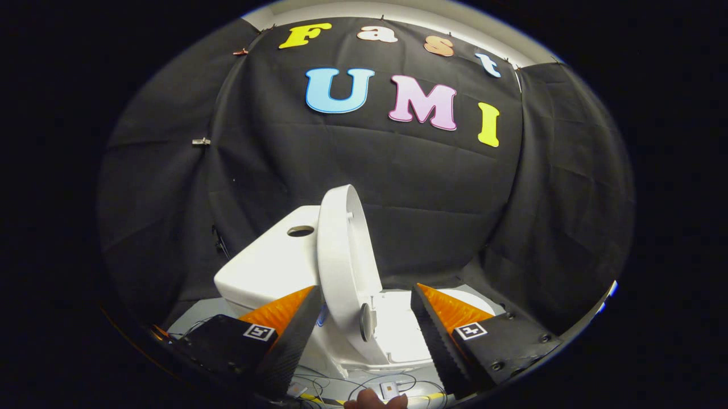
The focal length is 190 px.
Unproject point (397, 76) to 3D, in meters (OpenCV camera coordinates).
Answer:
(0.139, -0.751, 0.656)

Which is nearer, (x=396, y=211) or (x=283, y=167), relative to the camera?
(x=283, y=167)

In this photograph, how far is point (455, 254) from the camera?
1019 millimetres

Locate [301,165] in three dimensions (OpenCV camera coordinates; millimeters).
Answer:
(-295, -234, 749)

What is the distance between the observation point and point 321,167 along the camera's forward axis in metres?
0.764

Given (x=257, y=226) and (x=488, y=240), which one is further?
(x=488, y=240)

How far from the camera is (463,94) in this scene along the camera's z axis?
0.702 metres

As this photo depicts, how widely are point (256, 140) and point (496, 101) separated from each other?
1351 mm

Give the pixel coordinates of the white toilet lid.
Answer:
[339, 250]

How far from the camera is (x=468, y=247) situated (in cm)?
101.6

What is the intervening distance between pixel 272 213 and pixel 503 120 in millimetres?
1437

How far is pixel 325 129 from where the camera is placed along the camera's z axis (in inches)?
28.03

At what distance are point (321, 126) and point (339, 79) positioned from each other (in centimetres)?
30.1

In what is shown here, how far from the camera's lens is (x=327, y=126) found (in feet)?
2.326

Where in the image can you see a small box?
(389, 389)

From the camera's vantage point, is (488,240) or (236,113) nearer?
(236,113)

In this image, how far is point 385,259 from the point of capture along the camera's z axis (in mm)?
965

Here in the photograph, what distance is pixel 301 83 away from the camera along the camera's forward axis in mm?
627

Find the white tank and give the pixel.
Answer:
(263, 270)

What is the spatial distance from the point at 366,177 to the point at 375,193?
0.304ft
